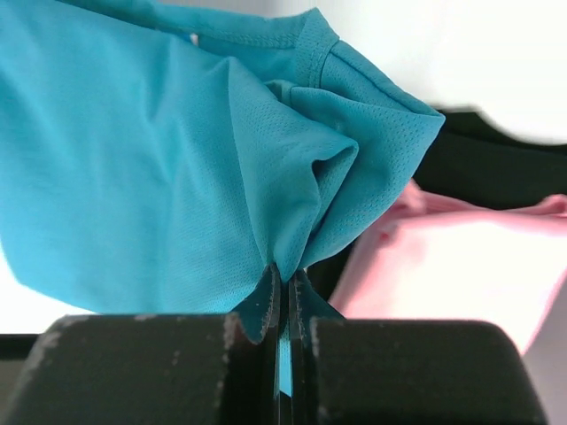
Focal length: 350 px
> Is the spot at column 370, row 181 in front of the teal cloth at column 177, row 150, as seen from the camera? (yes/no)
Yes.
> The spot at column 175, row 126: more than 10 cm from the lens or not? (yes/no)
Yes.
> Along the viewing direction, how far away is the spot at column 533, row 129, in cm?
I'd estimate 29.1 cm.
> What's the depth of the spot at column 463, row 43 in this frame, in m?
It's about 0.244 m away.
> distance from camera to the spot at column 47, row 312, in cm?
Looks like 32.2 cm.
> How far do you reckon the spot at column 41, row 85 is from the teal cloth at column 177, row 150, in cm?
approx 9.8 cm
